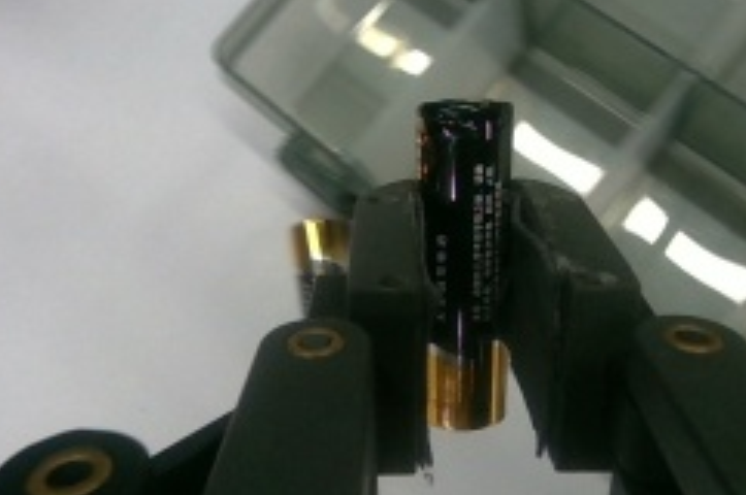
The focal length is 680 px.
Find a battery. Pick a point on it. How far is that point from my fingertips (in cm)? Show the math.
Where the fingertips would meet: at (466, 292), depth ≈ 11.2 cm
Battery: at (462, 125), depth ≈ 10.0 cm
Forward = object depth − fingertip depth = 10.0 − 11.2 = -1.2 cm
Right of the fingertips ≈ -0.2 cm
Down from the fingertips ≈ -2.5 cm
Total distance = √(forward² + right² + down²) = √((-1.2)² + (-0.2)² + (-2.5)²) = 2.8 cm
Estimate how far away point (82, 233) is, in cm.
21.8
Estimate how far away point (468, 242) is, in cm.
10.0
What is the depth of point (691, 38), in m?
0.186
